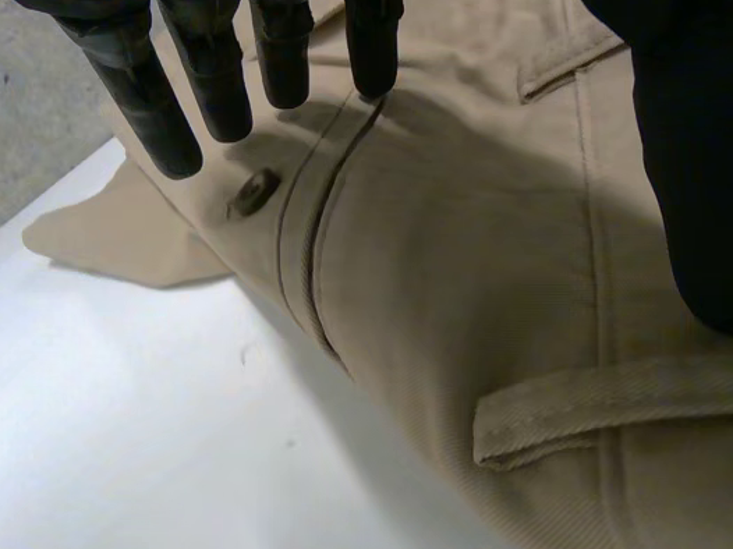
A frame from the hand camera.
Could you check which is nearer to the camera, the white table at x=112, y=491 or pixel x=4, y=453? the white table at x=112, y=491
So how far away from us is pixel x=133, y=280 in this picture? 293 mm
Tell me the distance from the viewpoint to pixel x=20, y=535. 194 mm
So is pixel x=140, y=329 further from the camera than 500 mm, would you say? no
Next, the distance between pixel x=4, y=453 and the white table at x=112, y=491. 91 mm
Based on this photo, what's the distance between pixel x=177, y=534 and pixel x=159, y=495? 19 mm
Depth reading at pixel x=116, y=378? 236 mm
